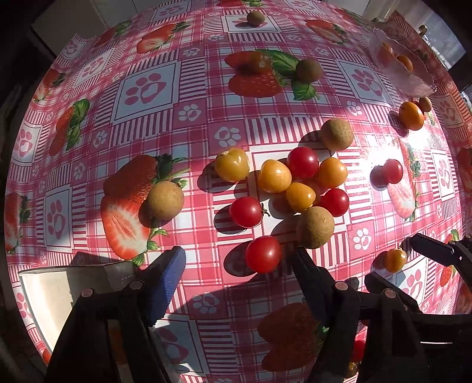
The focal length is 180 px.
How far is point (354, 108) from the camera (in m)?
0.138
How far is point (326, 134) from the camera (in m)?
0.117
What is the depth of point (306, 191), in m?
0.111
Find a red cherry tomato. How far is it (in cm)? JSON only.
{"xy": [263, 254], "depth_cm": 10.4}
